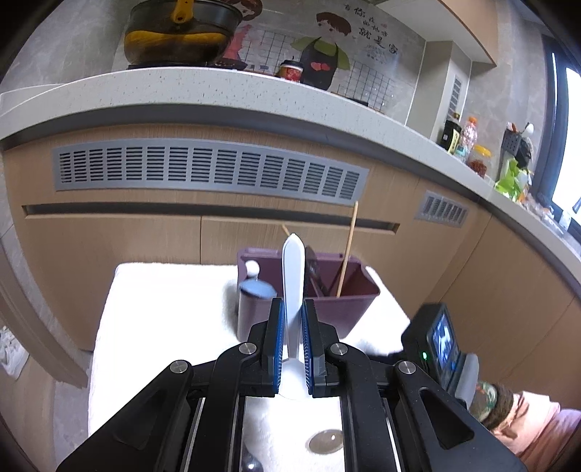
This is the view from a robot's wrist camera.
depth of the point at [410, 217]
The camera is 49.5 cm from the point at [410, 217].
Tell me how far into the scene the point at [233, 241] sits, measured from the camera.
Approximately 39.9 cm.
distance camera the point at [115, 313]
Around 24.6 cm.
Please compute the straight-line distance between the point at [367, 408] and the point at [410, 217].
Somewhere around 53.6 cm.
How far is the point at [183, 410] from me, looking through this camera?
Roughly 4.9 cm.
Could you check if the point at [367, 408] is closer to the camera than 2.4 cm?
Nope
